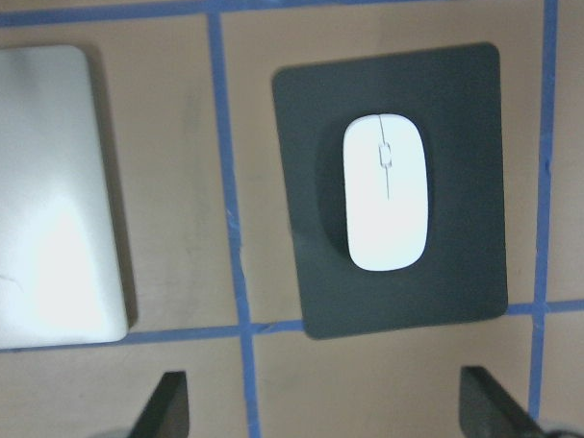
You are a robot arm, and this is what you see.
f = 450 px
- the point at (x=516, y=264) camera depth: 352 mm
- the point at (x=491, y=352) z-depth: 367 mm
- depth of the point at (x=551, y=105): 328 mm
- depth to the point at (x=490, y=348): 367 mm
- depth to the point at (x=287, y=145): 326 mm
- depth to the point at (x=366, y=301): 352 mm
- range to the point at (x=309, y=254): 343 mm
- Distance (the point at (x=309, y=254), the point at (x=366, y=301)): 59 mm
